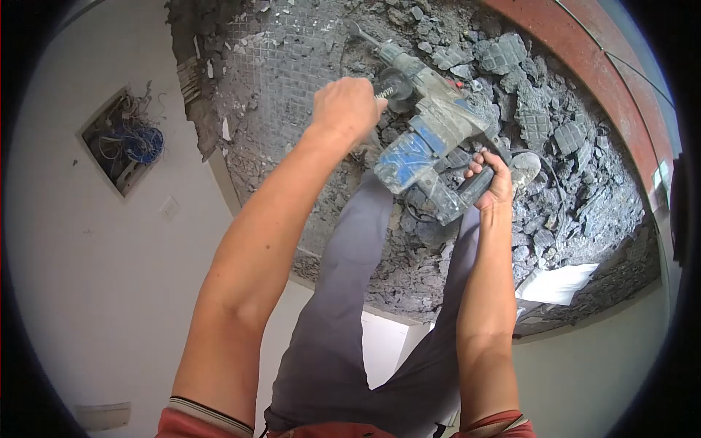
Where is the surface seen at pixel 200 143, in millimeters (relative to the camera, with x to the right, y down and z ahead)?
(-648, -296, 805)

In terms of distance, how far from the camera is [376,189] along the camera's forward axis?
24.56 inches

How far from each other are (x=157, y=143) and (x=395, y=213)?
0.852 metres

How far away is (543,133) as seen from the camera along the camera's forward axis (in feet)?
1.159

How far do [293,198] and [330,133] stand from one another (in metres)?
0.083

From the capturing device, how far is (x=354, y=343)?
40.0cm

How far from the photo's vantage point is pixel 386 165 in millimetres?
400

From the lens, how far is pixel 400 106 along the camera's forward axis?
50.3cm

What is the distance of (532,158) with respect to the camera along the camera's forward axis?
43.6 cm

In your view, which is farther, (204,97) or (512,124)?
(204,97)

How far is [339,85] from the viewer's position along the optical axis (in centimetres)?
25.9

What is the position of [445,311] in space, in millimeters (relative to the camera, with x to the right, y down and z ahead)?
(220, 227, 428)

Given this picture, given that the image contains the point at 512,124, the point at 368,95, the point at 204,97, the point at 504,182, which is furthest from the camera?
the point at 204,97

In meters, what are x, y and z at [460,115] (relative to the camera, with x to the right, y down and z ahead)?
(0.205, -0.171, 0.341)

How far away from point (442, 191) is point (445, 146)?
0.088 meters

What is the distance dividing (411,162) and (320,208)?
27.52 inches

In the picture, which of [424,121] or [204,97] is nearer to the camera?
[424,121]

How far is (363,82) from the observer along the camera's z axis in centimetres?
25.5

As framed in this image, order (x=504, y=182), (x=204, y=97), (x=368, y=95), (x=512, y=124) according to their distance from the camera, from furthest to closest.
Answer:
(x=204, y=97), (x=512, y=124), (x=504, y=182), (x=368, y=95)

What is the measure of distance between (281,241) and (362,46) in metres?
0.515

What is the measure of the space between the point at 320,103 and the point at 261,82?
49.5cm

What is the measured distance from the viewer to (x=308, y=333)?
39.8cm

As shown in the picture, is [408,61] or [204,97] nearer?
[408,61]
